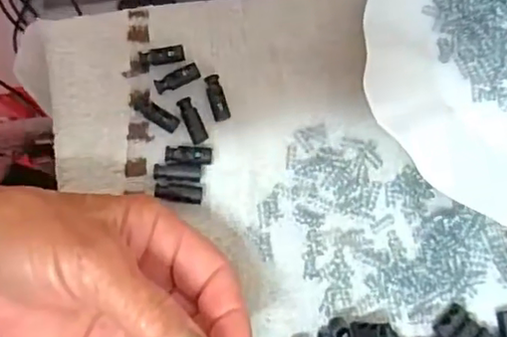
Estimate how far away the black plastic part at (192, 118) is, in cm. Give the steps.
Opposite edges: (182, 98), (202, 144)
Real size ≈ 2.6 cm
Size in pixels = √((202 − 182)² + (144 − 98)²) = 50 px
Focal length ≈ 600 px
Distance = focal length × real size ÷ size in pixels = 600 × 2.6 ÷ 50 = 31.2 cm
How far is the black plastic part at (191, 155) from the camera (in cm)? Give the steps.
Opposite edges: (164, 153), (212, 156)
Real size ≈ 2.5 cm
Size in pixels = √((212 − 164)² + (156 − 153)²) = 48 px
Distance = focal length × real size ÷ size in pixels = 600 × 2.5 ÷ 48 = 31.2 cm
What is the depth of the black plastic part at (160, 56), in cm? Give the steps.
Opposite edges: (137, 62), (184, 51)
Real size ≈ 2.6 cm
Size in pixels = √((184 − 137)² + (62 − 51)²) = 48 px
Distance = focal length × real size ÷ size in pixels = 600 × 2.6 ÷ 48 = 32.5 cm
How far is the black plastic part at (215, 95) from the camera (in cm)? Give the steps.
Opposite edges: (210, 74), (223, 121)
Real size ≈ 2.6 cm
Size in pixels = √((223 − 210)² + (121 − 74)²) = 49 px
Distance = focal length × real size ÷ size in pixels = 600 × 2.6 ÷ 49 = 31.8 cm
